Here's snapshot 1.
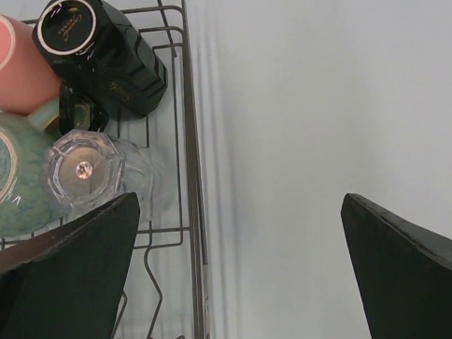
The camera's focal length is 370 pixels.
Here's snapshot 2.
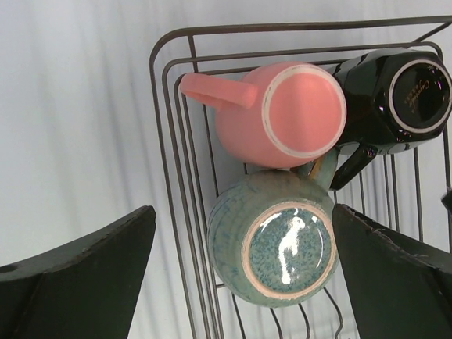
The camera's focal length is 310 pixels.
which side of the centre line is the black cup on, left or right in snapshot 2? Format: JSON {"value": "right"}
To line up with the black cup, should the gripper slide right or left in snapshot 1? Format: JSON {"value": "left"}
